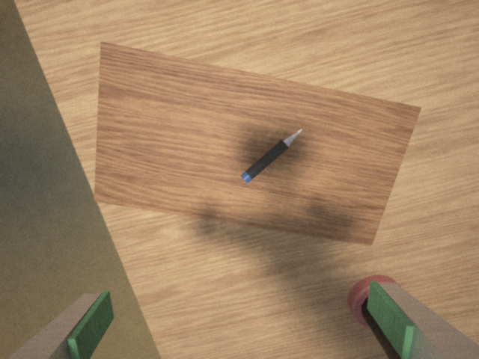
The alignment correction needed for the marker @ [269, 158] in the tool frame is 4.3 centimeters right and 1.4 centimeters up.
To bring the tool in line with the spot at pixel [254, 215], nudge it right.
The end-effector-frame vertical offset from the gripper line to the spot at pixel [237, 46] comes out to 15.2 centimeters up.
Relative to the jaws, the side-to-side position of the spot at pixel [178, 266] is 9.1 centimeters left.
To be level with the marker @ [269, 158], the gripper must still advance 24.9 centimeters.
